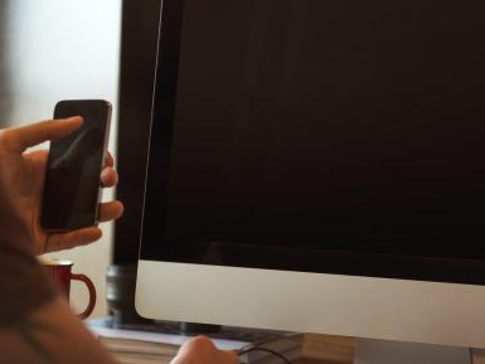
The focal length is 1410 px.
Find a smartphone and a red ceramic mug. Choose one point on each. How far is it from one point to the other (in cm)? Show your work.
Smartphone: pixel (76, 168), depth ~ 153.7 cm
Red ceramic mug: pixel (67, 278), depth ~ 157.1 cm
Offset in the image plane ~ 12.3 cm
Depth offset = 157.1 - 153.7 = 3.4 cm
Total distance = sqrt(offset in the image plane**2 + depth offset**2) = sqrt(12.3**2 + 3.4**2) = 12.8 cm
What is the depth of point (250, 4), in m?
1.488
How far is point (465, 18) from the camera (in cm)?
139.9
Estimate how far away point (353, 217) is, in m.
1.426
